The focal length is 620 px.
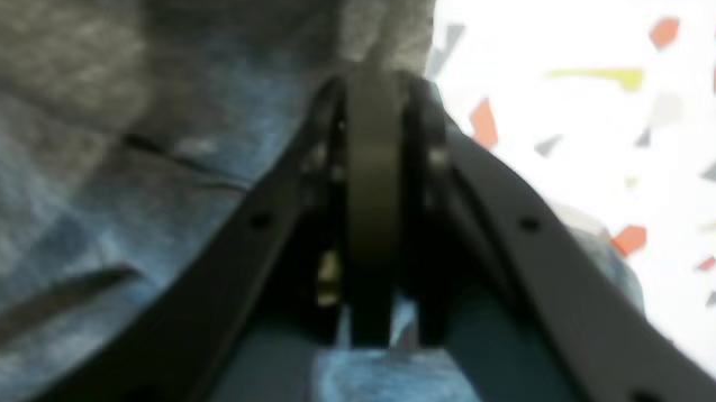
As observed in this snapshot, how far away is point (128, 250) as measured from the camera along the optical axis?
137 millimetres

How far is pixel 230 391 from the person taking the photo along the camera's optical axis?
66 millimetres

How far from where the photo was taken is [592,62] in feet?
0.51

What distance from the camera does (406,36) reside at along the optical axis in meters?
0.13

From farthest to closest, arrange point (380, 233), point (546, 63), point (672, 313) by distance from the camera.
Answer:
point (672, 313)
point (546, 63)
point (380, 233)

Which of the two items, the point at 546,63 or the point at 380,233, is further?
the point at 546,63

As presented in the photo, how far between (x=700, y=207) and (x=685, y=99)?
0.04 metres

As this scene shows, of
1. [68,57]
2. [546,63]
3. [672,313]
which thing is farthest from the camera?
[672,313]

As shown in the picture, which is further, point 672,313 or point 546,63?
point 672,313

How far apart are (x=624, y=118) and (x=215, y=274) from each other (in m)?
0.13

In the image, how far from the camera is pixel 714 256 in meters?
0.19

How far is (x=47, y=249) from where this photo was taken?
0.14 meters

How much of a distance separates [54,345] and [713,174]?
0.18 meters

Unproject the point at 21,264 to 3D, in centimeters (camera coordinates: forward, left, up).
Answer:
(13.6, 7.2, -1.3)

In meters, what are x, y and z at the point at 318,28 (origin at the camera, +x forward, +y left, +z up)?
(0.129, 0.008, 0.036)

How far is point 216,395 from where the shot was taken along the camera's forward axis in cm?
6.2

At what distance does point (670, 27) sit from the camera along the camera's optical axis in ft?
0.50

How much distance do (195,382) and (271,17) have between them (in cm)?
8.5

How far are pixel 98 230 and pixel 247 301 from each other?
7.7 cm

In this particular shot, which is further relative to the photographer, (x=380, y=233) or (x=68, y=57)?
(x=68, y=57)

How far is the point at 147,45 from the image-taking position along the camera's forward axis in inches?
4.91

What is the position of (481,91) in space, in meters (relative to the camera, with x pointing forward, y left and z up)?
(0.152, -0.031, 0.028)
